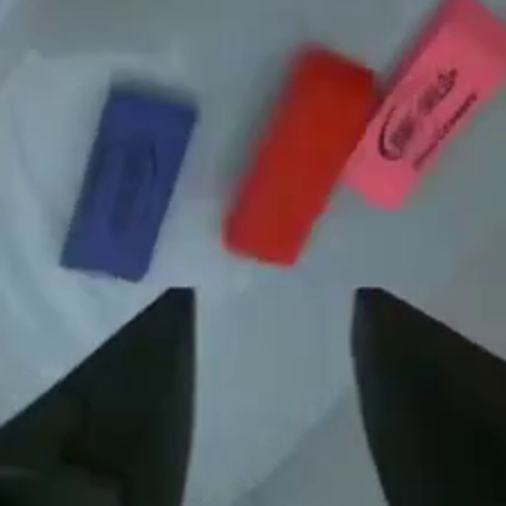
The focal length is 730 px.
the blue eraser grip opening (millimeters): 21
